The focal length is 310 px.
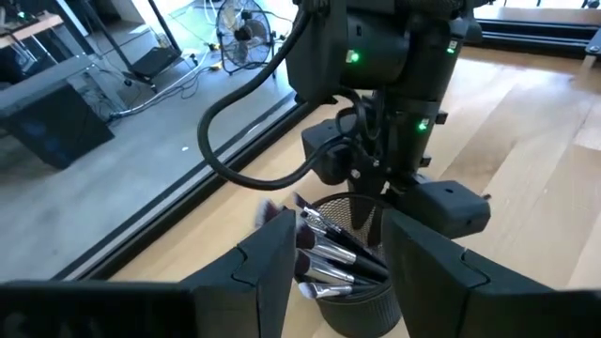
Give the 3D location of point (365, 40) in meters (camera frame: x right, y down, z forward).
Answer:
(0.040, -0.084, 0.193)

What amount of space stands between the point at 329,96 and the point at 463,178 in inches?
8.95

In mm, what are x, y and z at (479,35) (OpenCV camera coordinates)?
(145, -113, 248)

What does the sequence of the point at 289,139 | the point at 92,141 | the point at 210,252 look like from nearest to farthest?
the point at 210,252
the point at 289,139
the point at 92,141

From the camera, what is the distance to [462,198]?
22.4 cm

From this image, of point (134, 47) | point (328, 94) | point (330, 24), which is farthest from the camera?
point (134, 47)

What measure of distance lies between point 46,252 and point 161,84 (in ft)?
6.482

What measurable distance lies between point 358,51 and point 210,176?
12.31 inches

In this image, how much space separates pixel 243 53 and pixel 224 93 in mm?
420

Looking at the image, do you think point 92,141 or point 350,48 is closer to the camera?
point 350,48

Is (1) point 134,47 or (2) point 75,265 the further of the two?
(1) point 134,47

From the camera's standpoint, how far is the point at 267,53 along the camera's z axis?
9.487 ft

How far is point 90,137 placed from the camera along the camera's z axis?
8.639ft

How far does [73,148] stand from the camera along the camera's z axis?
256.7 centimetres

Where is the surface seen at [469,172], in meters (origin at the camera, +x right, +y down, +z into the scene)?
(0.196, 0.000, 0.359)

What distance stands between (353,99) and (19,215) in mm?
2947

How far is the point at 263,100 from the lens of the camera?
2.551 metres

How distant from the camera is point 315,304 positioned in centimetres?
29.3

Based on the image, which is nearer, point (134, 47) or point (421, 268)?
point (421, 268)

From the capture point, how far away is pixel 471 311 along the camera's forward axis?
0.177ft

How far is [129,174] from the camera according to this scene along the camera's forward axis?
226.3 cm

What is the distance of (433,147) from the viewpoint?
40.0 cm

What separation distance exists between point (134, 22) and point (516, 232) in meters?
5.129
